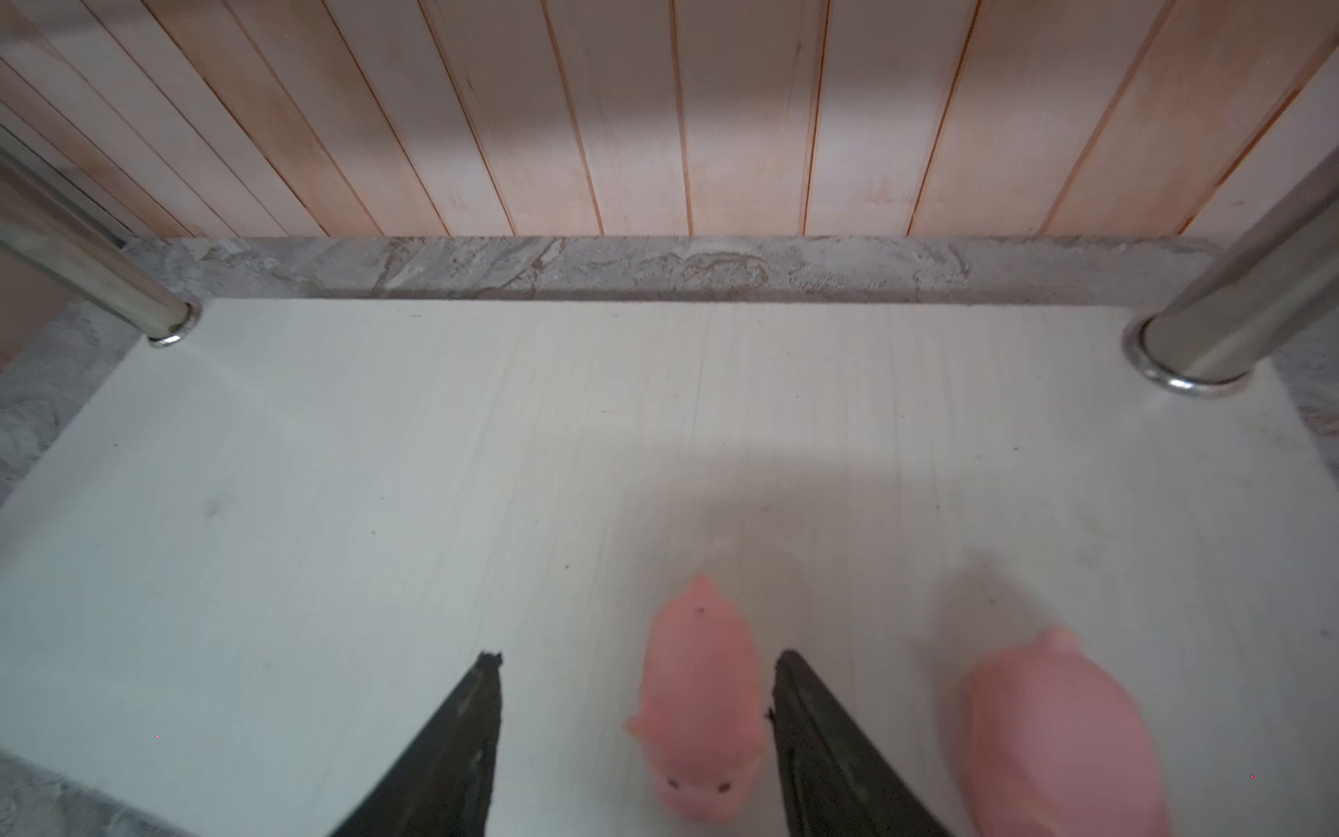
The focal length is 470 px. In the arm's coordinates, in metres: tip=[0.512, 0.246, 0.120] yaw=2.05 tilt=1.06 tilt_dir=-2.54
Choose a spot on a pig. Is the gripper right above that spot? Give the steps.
Pig: pixel (697, 694)
Going straight down, the gripper lands at: (663, 689)
Offset right in the picture ≈ 0.008 m
Offset up in the picture ≈ -0.001 m
Picture right, in the arm's axes = (cos(yaw), sin(yaw)) = (cos(2.05), sin(2.05)) = (-0.461, 0.887)
Picture up, in the arm's axes = (-sin(yaw), cos(yaw)) = (-0.887, -0.461)
Move = offset right × picture right + offset up × picture up = 0.008 × (-0.461, 0.887) + (-0.001) × (-0.887, -0.461) = (-0.003, 0.008) m
Target = tip + move = (0.512, 0.246) + (-0.003, 0.008) = (0.509, 0.254) m
Distance to move = √((-0.003)² + 0.008²) = 0.009 m
Lined up (within 0.02 m)? 0.009 < 0.02, so yes
